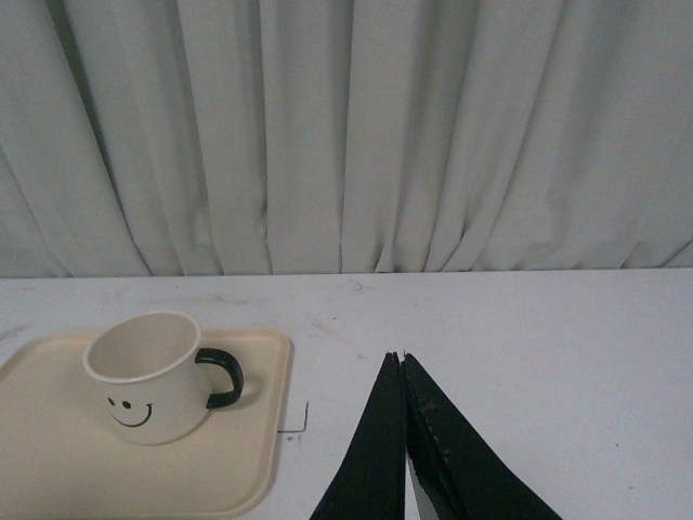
| straight-line distance the spot at column 576, row 425 to the plate at column 64, row 477 | 0.460m |
| estimated depth of the spot at column 135, row 394 | 0.335m |
| the spot at column 205, row 178–the spot at column 135, row 394 distance | 0.291m |
| Euclidean distance the spot at column 437, row 413 to the spot at column 123, row 343 | 0.380m |
| nearer to lens (the spot at column 205, row 178 / the spot at column 123, row 343) | the spot at column 123, row 343 |
